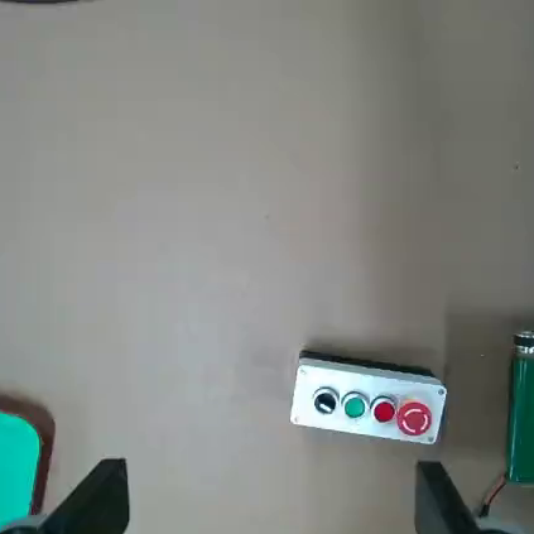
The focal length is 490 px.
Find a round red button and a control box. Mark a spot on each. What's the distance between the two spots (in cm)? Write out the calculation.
Round red button: pixel (413, 415), depth ≈ 53.6 cm
Control box: pixel (342, 394), depth ≈ 55.3 cm
Gap in the image plane ≈ 7.9 cm
Depth gap = 55.3 − 53.6 = 1.7 cm
Total distance = √(gap in the image plane² + depth gap²) = √(7.9² + 1.7²) = 8.1 cm
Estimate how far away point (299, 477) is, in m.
0.645
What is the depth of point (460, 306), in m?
0.602
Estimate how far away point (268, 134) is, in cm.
57.0
